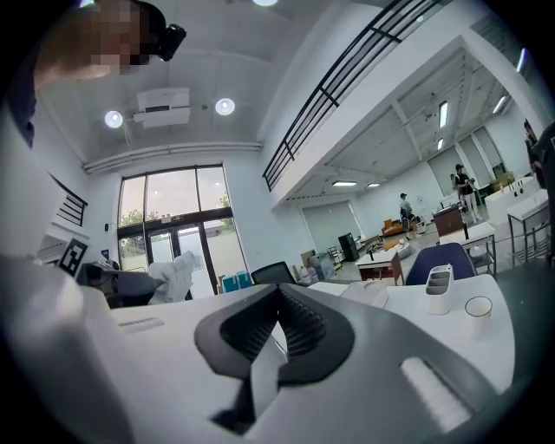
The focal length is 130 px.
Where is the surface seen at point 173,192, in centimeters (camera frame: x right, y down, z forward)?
(-330.5, -86.3, 334.9)

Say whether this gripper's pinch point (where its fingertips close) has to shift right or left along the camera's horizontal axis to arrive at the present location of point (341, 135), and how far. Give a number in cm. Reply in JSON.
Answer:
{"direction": "right", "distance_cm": 93.3}

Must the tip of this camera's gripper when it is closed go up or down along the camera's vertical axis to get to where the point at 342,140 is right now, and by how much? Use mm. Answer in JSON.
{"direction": "up", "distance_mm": 1297}

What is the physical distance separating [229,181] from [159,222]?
7.894 ft

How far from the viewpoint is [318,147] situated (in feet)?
6.84

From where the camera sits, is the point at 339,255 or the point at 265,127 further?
the point at 339,255

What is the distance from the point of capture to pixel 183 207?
336.8 cm

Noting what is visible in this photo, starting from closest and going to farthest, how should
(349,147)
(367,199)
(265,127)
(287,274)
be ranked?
(287,274) → (349,147) → (265,127) → (367,199)

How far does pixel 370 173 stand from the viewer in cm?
414.3

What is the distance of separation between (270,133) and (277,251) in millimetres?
3779

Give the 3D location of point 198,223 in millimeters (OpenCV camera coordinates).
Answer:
(-2361, 98, 3428)

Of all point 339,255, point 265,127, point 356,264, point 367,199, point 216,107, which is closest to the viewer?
point 356,264

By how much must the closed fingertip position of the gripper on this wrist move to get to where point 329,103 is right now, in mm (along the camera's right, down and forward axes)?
(900, -2161, 1714)

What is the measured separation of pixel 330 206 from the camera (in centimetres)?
545.3

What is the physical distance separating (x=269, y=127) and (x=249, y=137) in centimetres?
99.3

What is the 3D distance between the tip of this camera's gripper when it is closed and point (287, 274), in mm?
1605

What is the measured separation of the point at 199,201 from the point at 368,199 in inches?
274.13

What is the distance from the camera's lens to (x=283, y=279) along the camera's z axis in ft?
5.01

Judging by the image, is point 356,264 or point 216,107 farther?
point 216,107

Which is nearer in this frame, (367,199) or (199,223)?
(199,223)

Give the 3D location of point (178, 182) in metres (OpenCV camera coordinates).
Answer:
(-3.255, -1.200, 3.496)

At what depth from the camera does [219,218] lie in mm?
3710

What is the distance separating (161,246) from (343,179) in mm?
5901

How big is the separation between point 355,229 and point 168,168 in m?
7.92

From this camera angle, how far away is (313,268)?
3.75 metres

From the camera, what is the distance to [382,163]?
3.45 m

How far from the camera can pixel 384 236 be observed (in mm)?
5005
